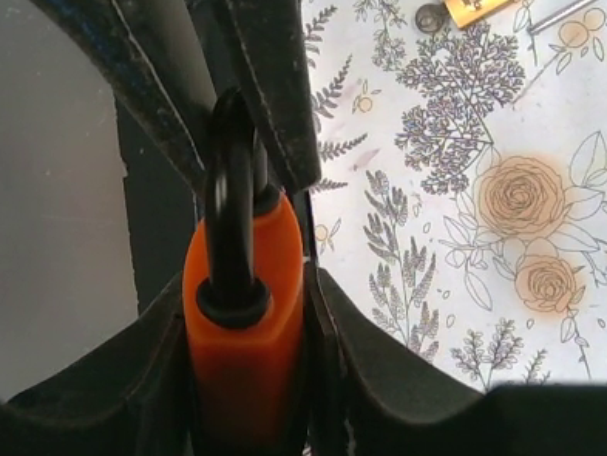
From the camera's point of view, is point x=155, y=156 or point x=107, y=42 farther away?
Answer: point x=155, y=156
depth check: point x=567, y=365 beyond point x=247, y=268?
Answer: Yes
Depth reading at point x=403, y=201, in inches?
Answer: 12.4
How far away from the viewer does point x=142, y=246 sit, in inches?
Answer: 15.3
Say the depth of point x=476, y=345. Answer in inches.
Answer: 12.0
Q: distance between point x=567, y=365 and point x=476, y=345, in inches?
Answer: 1.6
